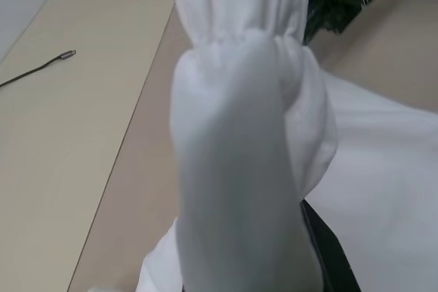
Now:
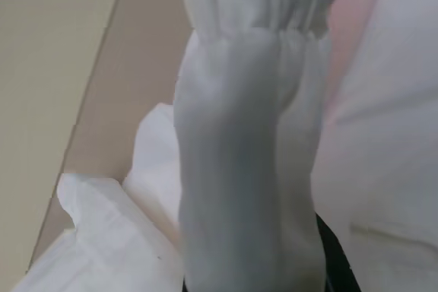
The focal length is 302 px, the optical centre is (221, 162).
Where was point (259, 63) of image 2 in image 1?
moved
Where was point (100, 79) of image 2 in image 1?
[111, 196]
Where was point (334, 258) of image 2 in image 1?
on the gripper
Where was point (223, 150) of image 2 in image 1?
moved
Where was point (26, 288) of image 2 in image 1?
out of view
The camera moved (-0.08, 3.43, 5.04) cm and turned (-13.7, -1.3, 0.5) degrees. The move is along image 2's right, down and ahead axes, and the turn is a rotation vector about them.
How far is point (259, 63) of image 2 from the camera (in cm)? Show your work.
Match in image 1: it moved, so can't triangulate
Depth by eye ≈ 5.8 cm
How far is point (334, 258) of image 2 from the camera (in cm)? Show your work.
Match in image 1: it moves with the camera, so can't triangulate
Depth by eye ≈ 7.0 cm
